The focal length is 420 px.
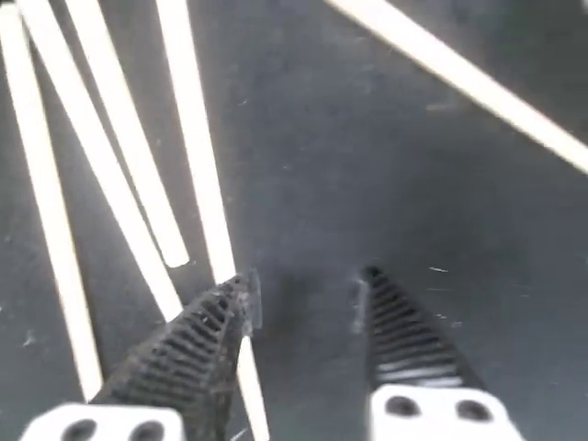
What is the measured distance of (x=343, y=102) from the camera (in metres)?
0.134

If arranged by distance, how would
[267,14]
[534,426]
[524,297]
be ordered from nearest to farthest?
[267,14] < [524,297] < [534,426]

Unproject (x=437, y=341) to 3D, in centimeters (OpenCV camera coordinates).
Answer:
(3.3, 2.8, 9.3)

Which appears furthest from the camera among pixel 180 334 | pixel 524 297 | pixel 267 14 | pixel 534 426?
pixel 534 426

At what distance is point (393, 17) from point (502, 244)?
0.329 feet

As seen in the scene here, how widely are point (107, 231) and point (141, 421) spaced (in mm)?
82

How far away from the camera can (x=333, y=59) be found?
0.128 metres

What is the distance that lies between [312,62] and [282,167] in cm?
3.4

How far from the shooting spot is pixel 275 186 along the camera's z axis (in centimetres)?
14.3

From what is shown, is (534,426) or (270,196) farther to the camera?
(534,426)

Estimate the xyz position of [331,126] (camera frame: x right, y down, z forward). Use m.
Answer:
(0.014, -0.030, 0.137)

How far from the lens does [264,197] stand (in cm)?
14.4

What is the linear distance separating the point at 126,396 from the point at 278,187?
82 mm

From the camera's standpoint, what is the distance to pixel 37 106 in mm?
121

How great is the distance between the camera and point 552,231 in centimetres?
17.1

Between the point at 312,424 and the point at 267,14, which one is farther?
the point at 312,424

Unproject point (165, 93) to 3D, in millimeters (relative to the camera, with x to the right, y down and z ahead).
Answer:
(-37, -37, 125)

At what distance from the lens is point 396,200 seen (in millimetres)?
153

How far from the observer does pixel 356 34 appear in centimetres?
12.6

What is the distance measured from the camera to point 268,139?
0.136 meters

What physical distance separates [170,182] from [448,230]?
10.6cm

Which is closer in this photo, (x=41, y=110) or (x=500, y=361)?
(x=41, y=110)

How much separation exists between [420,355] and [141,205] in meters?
0.097
